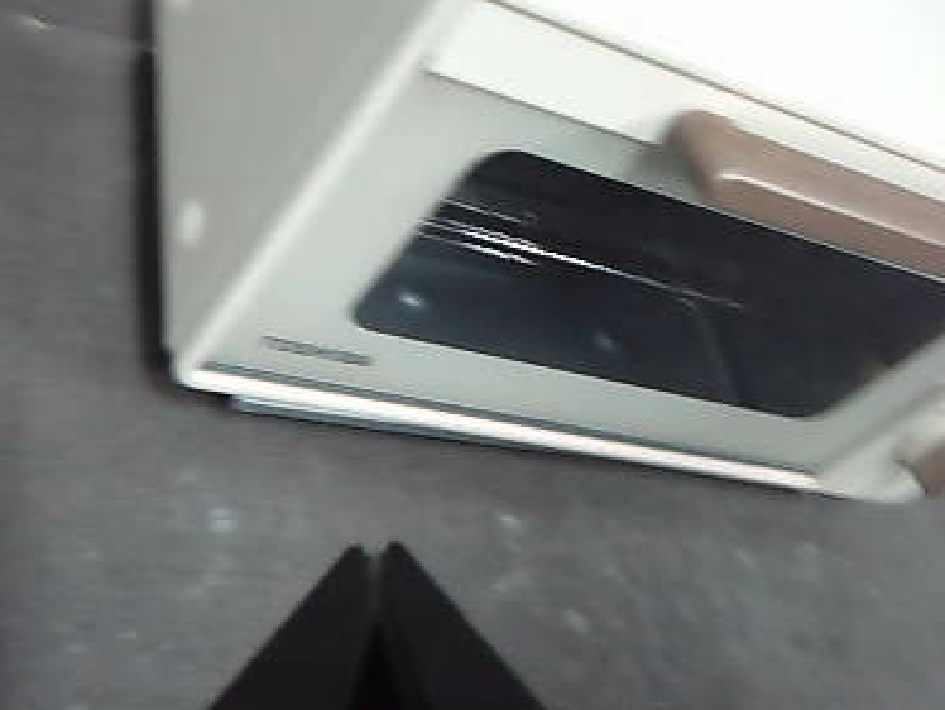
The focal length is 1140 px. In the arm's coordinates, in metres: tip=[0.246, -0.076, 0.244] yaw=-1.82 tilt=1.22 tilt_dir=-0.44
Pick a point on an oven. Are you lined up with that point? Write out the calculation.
Oven: at (612, 175)
Going straight down, the gripper lands: below the image
Error right in the image ~ 0.099 m
Error up in the image ~ 0.191 m
Image right, in the arm's axes = (cos(yaw), sin(yaw)) = (cos(-1.82), sin(-1.82)) = (-0.247, -0.969)
Image up, in the arm's axes = (-sin(yaw), cos(yaw)) = (0.969, -0.247)
Move = error right * image right + error up * image up = 0.099 * (-0.247, -0.969) + 0.191 * (0.969, -0.247) = (0.161, -0.143) m
Target = tip + move = (0.246, -0.076) + (0.161, -0.143) = (0.407, -0.219) m
Length of the move = sqrt(0.161**2 + (-0.143)**2) = 0.215 m
Lined up (within 0.02 m)? 0.215 >= 0.02, so no
